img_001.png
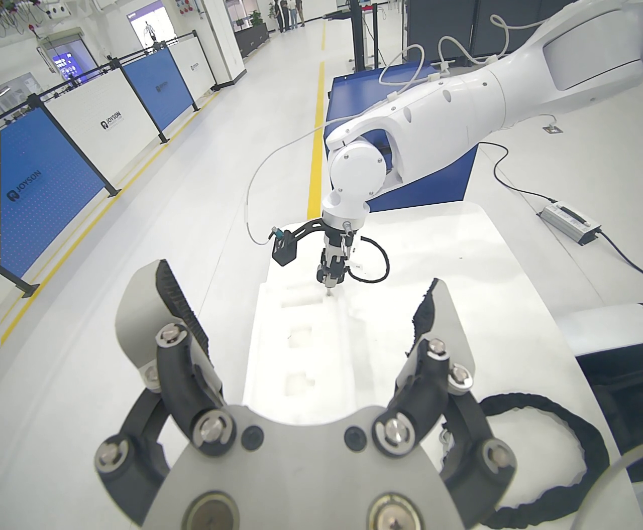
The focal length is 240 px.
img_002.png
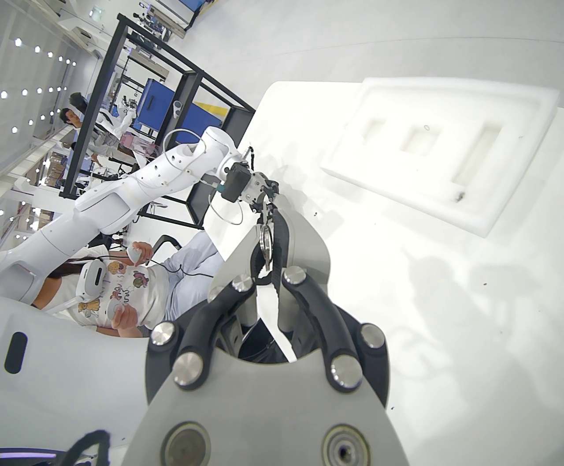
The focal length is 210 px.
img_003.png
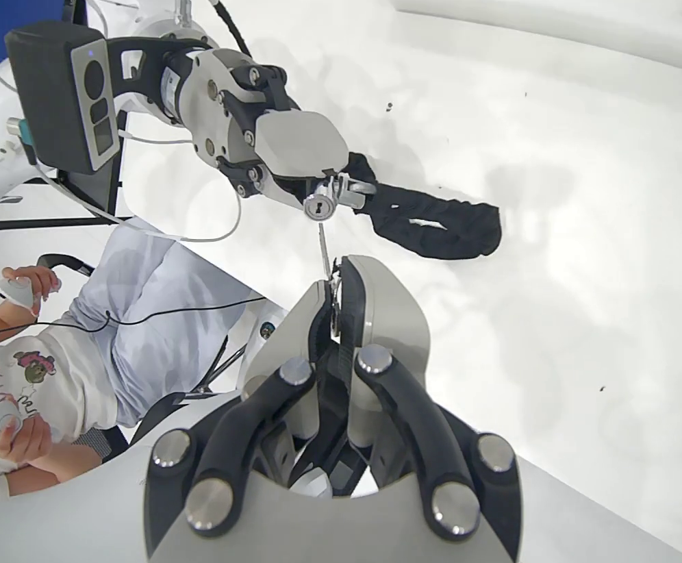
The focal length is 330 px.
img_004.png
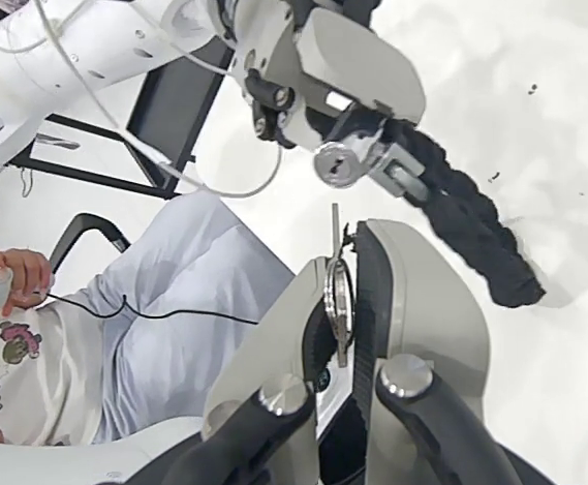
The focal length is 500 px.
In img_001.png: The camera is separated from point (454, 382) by eighty millimetres.
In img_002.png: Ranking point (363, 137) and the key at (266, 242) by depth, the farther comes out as point (363, 137).
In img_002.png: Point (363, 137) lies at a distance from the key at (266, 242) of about three hundred eighty-nine millimetres.
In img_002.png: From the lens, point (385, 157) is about three hundred sixty-six millimetres away.
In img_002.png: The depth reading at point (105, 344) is four hundred seven millimetres.
